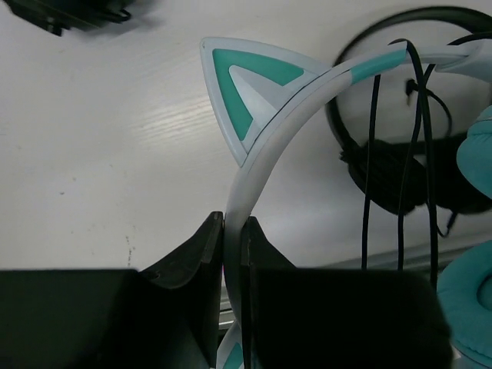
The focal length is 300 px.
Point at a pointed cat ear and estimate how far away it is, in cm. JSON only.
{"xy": [254, 77], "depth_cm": 12.4}
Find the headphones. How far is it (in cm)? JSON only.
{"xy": [265, 88], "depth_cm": 12.4}
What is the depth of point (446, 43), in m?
0.253
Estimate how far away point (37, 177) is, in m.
0.348
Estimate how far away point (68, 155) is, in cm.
33.4
